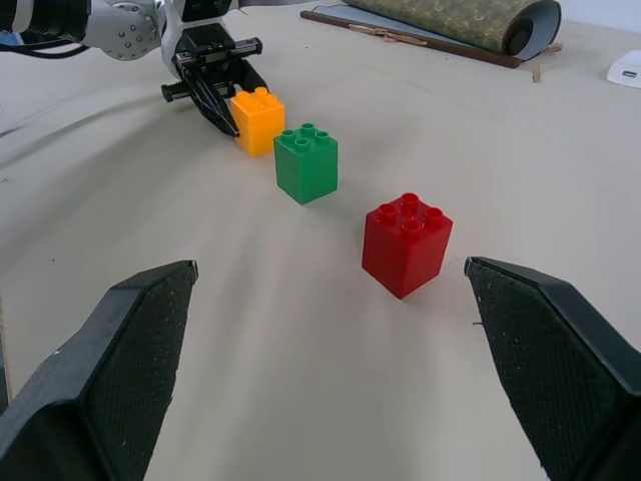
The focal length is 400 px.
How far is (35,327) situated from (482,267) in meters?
0.22

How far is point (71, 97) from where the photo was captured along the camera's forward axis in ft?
1.38

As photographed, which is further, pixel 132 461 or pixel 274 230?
pixel 274 230

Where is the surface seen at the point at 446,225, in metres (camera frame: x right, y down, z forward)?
(0.065, -0.006, 0.195)

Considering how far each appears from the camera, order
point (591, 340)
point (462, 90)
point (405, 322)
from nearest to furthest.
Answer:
point (591, 340)
point (405, 322)
point (462, 90)

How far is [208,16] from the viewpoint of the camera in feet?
1.18

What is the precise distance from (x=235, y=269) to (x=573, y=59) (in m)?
0.50

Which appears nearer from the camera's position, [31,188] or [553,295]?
[553,295]

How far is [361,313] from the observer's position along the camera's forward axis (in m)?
0.20

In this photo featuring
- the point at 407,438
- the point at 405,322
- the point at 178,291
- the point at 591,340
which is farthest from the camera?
the point at 405,322

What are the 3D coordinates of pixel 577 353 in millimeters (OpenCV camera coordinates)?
(43, 19, 63)

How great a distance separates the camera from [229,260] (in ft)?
0.77

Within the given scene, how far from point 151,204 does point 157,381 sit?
0.22 metres

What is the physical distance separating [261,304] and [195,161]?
16.1cm

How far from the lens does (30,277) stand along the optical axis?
22.8cm

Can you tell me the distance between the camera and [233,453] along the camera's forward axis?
5.97 inches

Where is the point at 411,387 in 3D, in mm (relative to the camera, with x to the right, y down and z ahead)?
(42, 64, 171)

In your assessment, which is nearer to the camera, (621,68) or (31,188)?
(31,188)

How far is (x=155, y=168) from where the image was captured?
0.31m

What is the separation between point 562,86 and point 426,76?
144 mm

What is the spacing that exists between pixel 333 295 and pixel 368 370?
47 millimetres

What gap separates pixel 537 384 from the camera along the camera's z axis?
0.07 metres

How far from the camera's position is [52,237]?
0.830 feet
